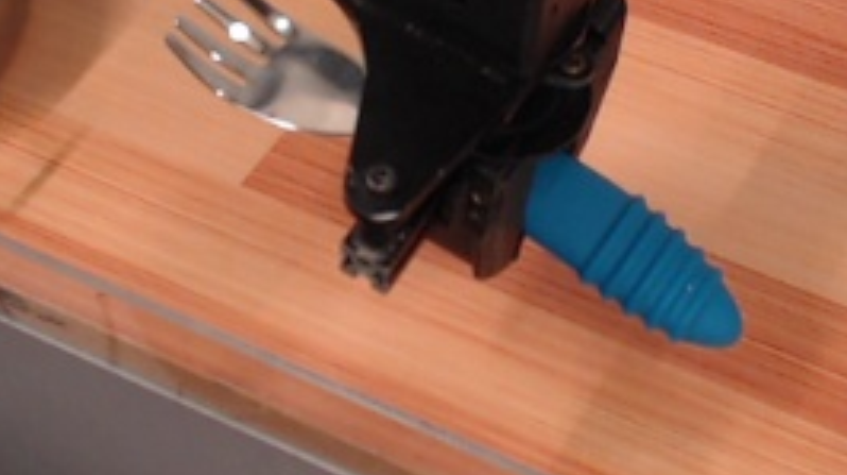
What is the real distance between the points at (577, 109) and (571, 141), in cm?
1.2
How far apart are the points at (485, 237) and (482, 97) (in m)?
0.04
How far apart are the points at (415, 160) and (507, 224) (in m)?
0.04
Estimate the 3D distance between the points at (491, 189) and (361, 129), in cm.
2.9
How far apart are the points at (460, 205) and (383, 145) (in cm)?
3.2
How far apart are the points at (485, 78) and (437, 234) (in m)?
0.06
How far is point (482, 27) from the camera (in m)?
0.34
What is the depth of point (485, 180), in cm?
34.9
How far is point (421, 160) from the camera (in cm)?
33.3
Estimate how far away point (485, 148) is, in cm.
35.2
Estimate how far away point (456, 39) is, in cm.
34.6
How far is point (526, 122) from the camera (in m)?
0.41
